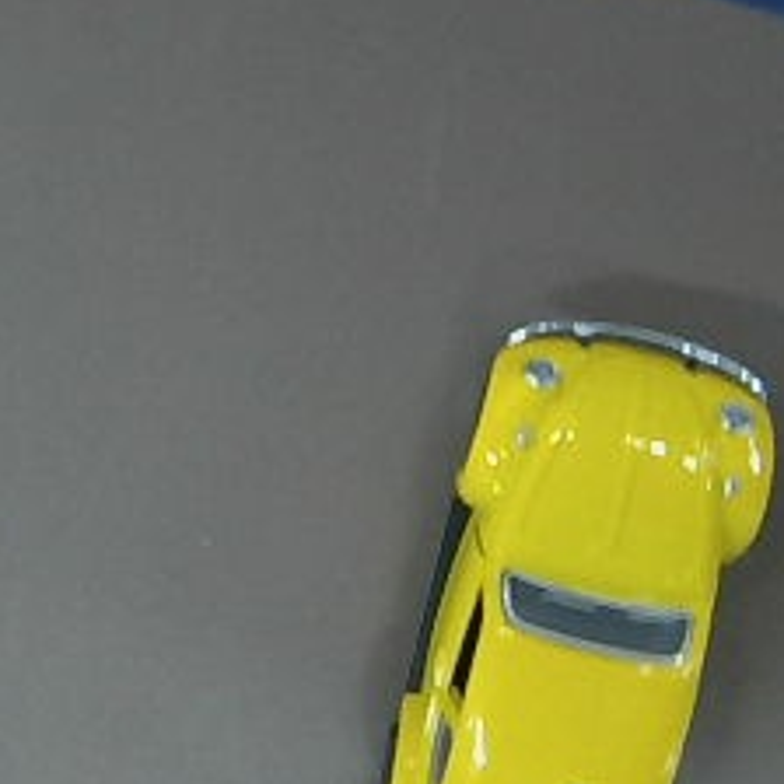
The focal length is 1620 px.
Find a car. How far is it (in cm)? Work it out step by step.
Location: (614, 481)
Edges: (431, 590), (702, 672)
Apparent size = √((702 − 431)² + (672 − 590)²) = 283 px
Actual size ≈ 4.7 cm
Distance = focal length × actual size / apparent size = 1620 × 4.7 / 283 = 26.9 cm
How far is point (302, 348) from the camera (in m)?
0.292
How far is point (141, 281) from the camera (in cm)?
29.3
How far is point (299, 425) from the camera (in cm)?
29.5
